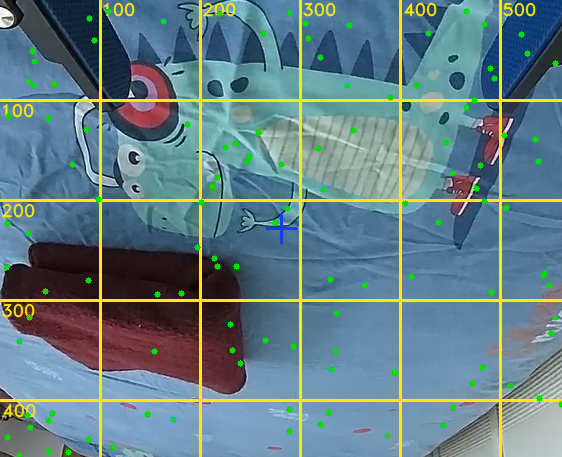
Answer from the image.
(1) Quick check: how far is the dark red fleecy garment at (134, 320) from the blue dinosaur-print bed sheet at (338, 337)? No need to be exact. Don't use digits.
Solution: nine inches
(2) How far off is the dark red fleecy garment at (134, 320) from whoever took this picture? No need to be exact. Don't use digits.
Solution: fourteen inches
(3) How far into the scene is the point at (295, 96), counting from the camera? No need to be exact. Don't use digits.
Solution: nine inches
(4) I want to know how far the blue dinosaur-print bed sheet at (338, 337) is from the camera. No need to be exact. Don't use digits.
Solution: eighteen inches
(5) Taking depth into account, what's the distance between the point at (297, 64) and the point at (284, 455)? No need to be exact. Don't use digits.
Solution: forty-four inches
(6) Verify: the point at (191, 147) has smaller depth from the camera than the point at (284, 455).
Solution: yep
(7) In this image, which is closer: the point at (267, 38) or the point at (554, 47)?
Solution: the point at (554, 47)
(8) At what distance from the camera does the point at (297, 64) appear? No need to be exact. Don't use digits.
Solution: eight inches
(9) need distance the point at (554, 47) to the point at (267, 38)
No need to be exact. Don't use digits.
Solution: six inches
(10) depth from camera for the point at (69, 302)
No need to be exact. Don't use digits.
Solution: fourteen inches
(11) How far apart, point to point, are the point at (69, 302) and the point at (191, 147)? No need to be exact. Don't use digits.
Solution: eight inches
